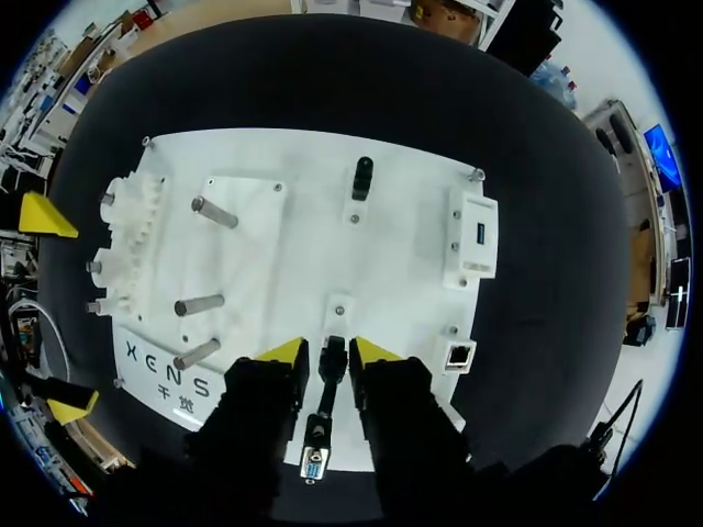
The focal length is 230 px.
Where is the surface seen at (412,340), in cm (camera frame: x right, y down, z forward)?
(4.6, 5.3, 13.5)

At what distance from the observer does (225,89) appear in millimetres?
157

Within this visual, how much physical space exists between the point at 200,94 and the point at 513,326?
13.92 inches

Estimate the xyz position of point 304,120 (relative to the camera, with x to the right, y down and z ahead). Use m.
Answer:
(-0.026, -0.104, 0.154)

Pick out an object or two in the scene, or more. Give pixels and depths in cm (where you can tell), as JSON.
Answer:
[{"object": "Ethernet cable", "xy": [332, 363]}, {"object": "white board", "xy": [298, 136], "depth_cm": 14.6}, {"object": "matching socket", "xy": [460, 354], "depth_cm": 11.9}]

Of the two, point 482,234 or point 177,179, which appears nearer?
point 482,234

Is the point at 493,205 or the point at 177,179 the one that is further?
the point at 177,179

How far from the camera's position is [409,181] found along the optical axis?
14.3 cm

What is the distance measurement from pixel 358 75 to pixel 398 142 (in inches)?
3.16

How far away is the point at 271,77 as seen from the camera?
0.518 ft

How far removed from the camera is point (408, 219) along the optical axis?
0.141 m

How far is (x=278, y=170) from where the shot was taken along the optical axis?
14.3 cm

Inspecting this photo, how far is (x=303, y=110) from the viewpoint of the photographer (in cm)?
15.5

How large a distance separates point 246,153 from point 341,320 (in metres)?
0.130

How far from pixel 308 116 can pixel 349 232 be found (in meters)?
0.098

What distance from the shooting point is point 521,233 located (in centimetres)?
14.9

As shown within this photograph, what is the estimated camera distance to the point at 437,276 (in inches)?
5.44
